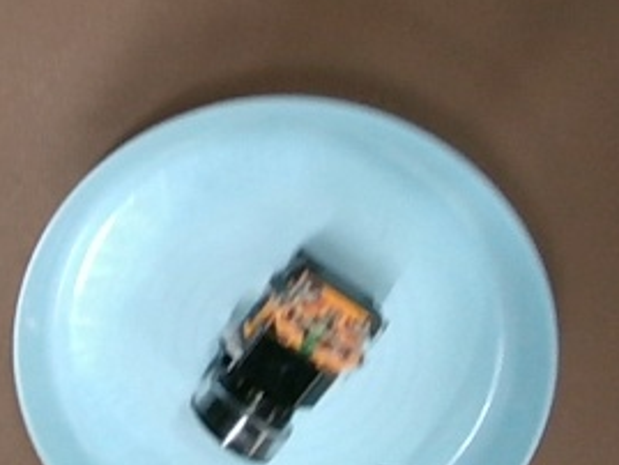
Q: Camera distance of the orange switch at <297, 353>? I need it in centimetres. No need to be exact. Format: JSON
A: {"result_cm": 29}
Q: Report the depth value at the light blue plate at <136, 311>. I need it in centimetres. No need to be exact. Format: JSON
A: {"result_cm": 31}
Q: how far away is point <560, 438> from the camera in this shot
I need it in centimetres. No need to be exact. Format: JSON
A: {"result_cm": 34}
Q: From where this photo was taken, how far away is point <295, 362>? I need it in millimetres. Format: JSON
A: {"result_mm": 292}
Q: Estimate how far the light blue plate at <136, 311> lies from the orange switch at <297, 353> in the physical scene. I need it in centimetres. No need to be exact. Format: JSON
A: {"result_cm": 6}
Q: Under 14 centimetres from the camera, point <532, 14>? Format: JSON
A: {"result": false}
